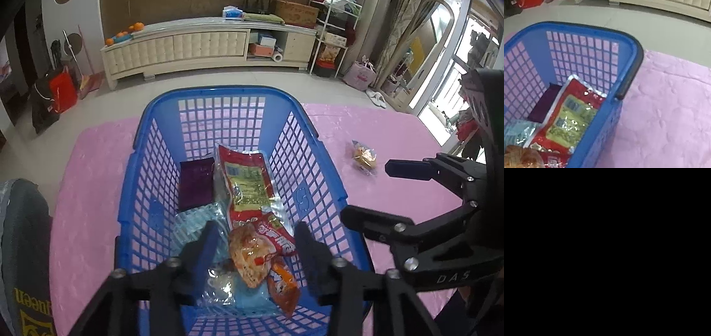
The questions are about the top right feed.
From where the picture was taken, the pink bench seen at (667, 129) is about two hundred sixty-nine millimetres away.
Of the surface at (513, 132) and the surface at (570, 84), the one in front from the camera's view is the surface at (513, 132).
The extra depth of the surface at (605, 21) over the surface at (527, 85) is one thousand fifty-four millimetres.
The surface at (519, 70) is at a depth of two hundred fifty-seven millimetres.
